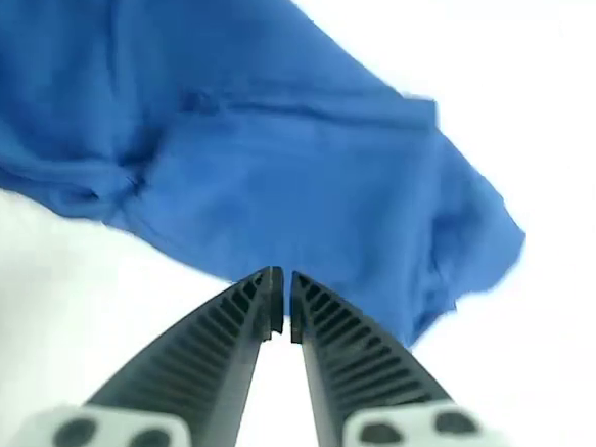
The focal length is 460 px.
Q: Quick check: how far is point (459,293) from point (512,55)?
a) 67 millimetres b) 41 millimetres c) 182 millimetres d) 111 millimetres
A: d) 111 millimetres
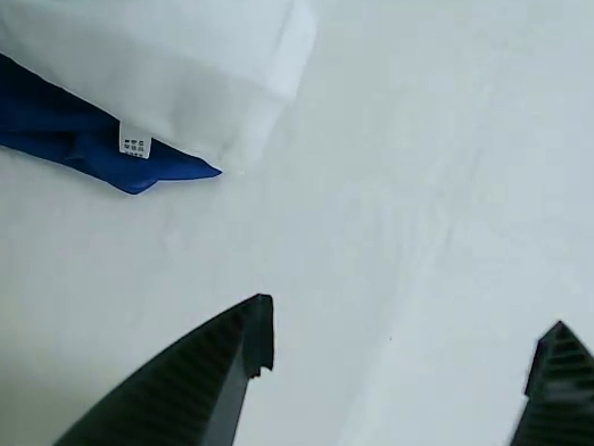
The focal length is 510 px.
Q: Quick check: how far is point (286,134) from point (348,287)?
a) 41 millimetres b) 91 millimetres
A: b) 91 millimetres
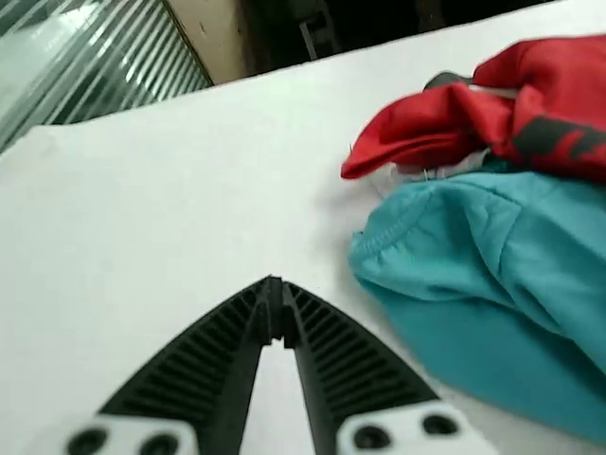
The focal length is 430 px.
Q: Quick check: how far is point (411,394) from point (522,277)?
a) 119 millimetres b) 217 millimetres c) 65 millimetres
A: a) 119 millimetres
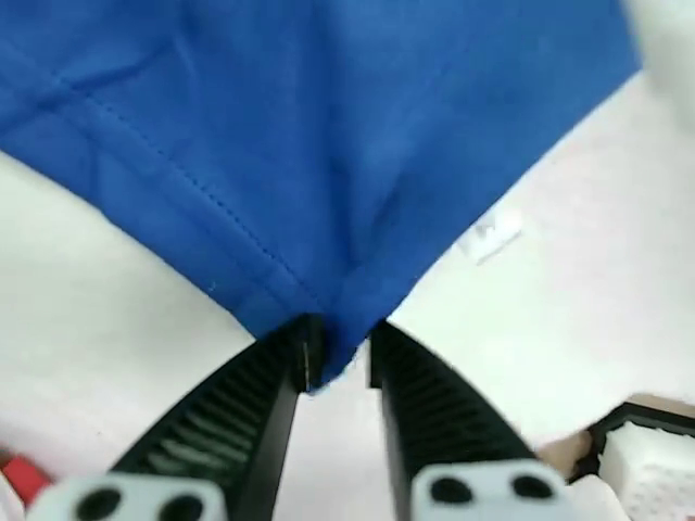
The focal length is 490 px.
Q: Quick check: how far is point (91,307) from point (400,122)?
a) 14 millimetres b) 100 millimetres c) 27 millimetres d) 52 millimetres
A: b) 100 millimetres
